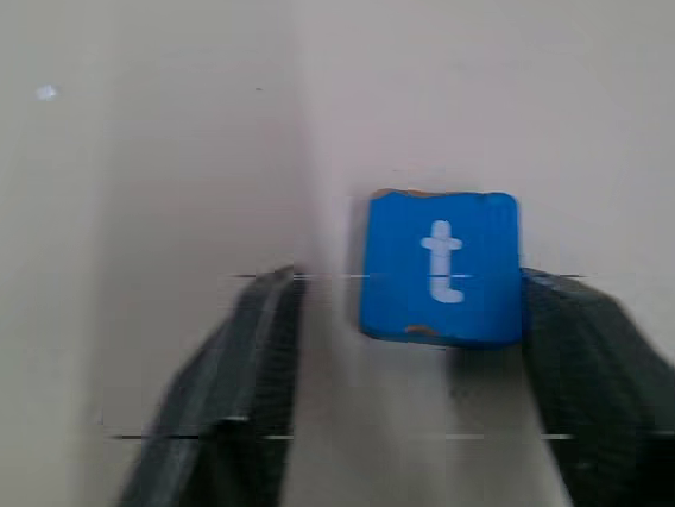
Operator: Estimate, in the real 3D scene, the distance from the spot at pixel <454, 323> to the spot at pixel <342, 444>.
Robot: About 3.1 cm.
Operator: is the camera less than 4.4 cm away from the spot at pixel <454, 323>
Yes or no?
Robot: No.
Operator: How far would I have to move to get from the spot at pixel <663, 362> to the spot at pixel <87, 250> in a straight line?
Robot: About 11.2 cm.
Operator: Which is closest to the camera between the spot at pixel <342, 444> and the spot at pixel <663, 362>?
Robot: The spot at pixel <663, 362>.
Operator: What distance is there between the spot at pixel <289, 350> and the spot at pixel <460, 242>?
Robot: About 4.0 cm.
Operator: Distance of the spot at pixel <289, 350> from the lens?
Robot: About 8.8 cm.
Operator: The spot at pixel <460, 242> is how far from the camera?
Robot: About 9.6 cm.
